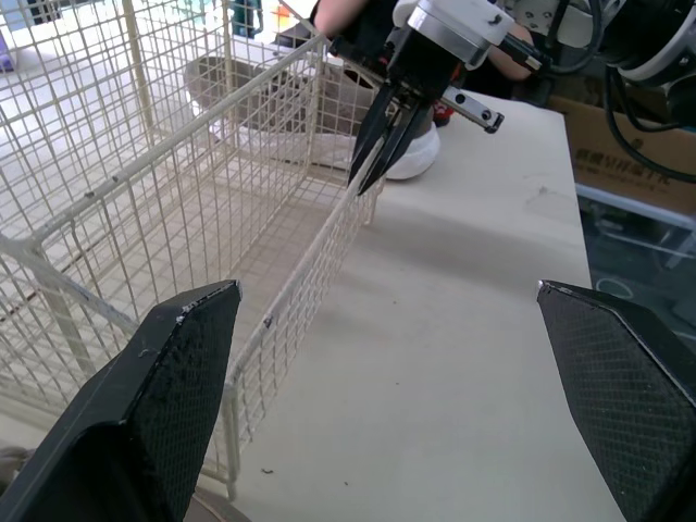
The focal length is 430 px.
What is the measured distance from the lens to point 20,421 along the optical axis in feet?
0.71

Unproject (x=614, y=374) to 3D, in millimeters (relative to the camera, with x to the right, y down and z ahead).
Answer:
(45, 20, 71)

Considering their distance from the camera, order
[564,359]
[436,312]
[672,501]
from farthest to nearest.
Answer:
[436,312] → [564,359] → [672,501]

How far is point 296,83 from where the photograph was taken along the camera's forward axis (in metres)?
0.34

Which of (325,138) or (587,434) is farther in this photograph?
(325,138)

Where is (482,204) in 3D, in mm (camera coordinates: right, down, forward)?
(134, -53, 432)

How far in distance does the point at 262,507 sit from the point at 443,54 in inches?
10.13

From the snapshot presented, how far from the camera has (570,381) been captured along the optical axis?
87 mm

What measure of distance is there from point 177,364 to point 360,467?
7.24 inches

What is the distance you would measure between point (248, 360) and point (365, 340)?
14.3cm

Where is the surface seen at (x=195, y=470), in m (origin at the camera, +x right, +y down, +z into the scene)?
(-0.027, 0.037, 0.074)

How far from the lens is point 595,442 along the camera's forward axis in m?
0.08

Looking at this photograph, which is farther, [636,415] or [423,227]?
[423,227]

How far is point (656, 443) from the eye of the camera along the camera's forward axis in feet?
0.20

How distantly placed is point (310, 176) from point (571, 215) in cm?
27.3

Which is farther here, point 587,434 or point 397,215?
point 397,215

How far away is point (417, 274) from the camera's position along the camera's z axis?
341 mm

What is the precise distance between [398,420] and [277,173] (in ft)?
0.82

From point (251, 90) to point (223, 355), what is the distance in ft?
0.61

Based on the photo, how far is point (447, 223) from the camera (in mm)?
399

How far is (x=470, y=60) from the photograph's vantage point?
0.23 metres

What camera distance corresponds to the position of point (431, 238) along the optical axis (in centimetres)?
37.8

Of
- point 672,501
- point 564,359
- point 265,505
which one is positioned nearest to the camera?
point 672,501
